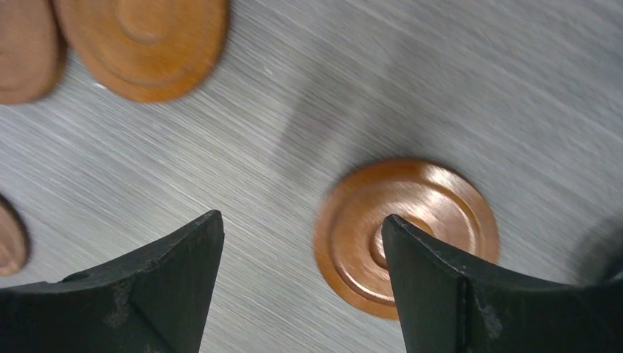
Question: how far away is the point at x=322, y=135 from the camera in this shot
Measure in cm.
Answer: I'd say 19 cm.

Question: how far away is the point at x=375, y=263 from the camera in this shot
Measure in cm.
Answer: I'd say 20 cm.

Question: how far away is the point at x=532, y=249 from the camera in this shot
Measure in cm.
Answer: I'd say 19 cm.

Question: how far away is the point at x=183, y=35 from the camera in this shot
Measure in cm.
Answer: I'd say 18 cm.

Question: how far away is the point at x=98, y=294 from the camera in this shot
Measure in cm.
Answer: I'd say 6 cm.

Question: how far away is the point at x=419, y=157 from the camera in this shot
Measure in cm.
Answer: I'd say 19 cm.

